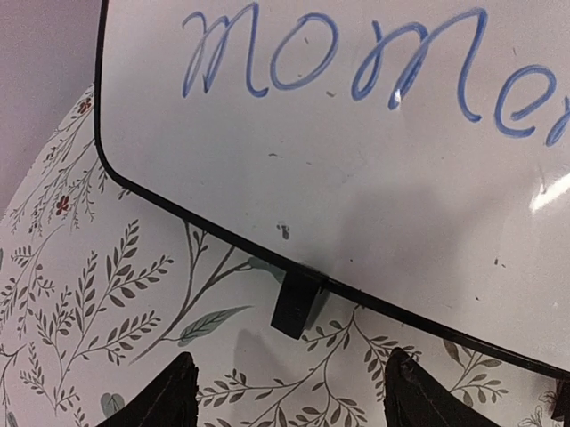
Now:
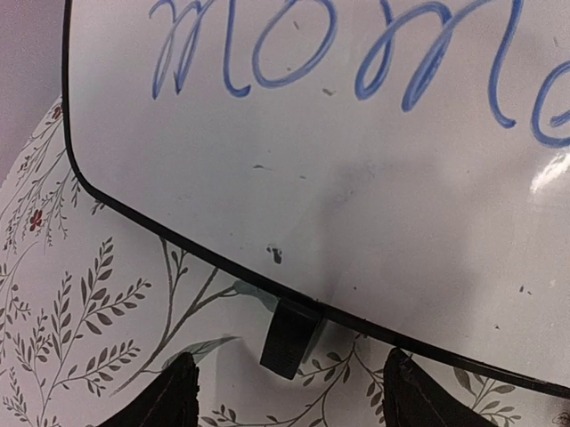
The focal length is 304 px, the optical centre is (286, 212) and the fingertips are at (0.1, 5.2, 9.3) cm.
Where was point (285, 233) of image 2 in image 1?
[293, 212]
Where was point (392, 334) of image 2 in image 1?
[386, 305]
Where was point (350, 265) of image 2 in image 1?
[348, 240]
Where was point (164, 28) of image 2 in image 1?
[195, 38]
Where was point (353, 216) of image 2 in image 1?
[350, 197]
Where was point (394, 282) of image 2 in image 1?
[385, 254]
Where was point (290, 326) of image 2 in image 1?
[297, 297]
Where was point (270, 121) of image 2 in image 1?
[283, 117]
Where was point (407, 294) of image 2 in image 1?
[397, 265]
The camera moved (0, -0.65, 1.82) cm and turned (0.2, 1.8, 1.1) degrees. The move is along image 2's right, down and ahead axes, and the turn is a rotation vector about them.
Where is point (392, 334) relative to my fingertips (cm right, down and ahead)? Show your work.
Same point in image 1: (386, 305)
Lens distortion: too large to triangulate
Estimated depth: about 8.6 cm
Right of the camera: about 3.3 cm
Down from the camera: about 3.8 cm
From the fingertips = (right, down, depth) - fingertips = (3.3, 3.8, 8.6) - (0.1, 5.2, 9.3) = (3.2, -1.4, -0.7) cm
Between the fingers? maybe
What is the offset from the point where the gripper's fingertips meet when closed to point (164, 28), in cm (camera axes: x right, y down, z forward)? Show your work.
Same point in image 1: (195, 38)
Lens distortion: too large to triangulate
Estimated depth: about 7.7 cm
Right of the camera: about -3.8 cm
Down from the camera: about -5.7 cm
From the fingertips = (right, down, depth) - fingertips = (-3.8, -5.7, 7.7) - (0.1, 5.2, 9.3) = (-3.9, -10.9, -1.6) cm
Between the fingers? no
